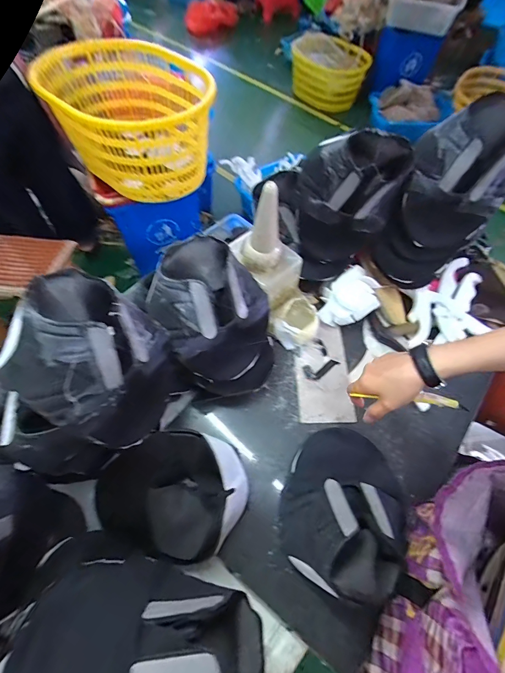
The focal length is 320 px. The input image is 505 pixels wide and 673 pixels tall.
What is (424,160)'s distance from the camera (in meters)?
0.50

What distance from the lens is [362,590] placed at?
36.9 centimetres

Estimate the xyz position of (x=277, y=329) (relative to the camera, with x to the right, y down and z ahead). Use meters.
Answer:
(0.046, -0.013, 0.591)

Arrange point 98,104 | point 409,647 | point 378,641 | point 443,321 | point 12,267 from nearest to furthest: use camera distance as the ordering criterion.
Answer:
point 409,647 → point 378,641 → point 443,321 → point 12,267 → point 98,104

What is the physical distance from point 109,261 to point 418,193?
1.49 m

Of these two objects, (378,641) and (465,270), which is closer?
(378,641)

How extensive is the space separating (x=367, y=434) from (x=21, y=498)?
482mm

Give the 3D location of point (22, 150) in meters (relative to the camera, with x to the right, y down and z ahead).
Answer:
(-0.875, -0.706, 1.229)

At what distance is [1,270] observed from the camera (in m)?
0.96

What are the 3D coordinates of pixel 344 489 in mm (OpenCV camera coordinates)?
(129, 216, 456)

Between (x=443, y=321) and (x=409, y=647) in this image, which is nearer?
(x=409, y=647)

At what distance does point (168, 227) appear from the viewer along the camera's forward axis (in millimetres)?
1375

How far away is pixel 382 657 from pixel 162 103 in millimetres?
1639

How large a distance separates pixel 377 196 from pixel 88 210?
1.52 meters

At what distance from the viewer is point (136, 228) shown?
1341 mm

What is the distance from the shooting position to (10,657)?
0.29m

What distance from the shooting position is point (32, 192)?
4.365ft

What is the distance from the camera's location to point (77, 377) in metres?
0.33

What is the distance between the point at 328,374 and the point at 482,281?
396mm

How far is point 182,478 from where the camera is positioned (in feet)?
1.57

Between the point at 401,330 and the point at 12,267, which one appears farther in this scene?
the point at 12,267

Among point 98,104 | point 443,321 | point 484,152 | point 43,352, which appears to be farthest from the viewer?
point 98,104

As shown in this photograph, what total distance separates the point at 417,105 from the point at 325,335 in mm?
2316
